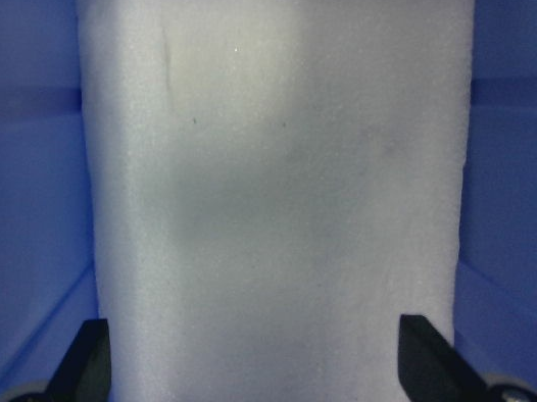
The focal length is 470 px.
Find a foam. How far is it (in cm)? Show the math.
Pixel: (277, 106)
Opposite edges: (92, 182), (460, 182)
Size in pixels = 460 - 92 = 368 px
Physical size ≈ 17.0 cm
Distance = focal length · physical size / size in pixels = 470 · 17.0 / 368 = 21.7 cm
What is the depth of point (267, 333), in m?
0.225
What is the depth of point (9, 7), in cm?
15.4
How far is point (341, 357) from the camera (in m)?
0.226
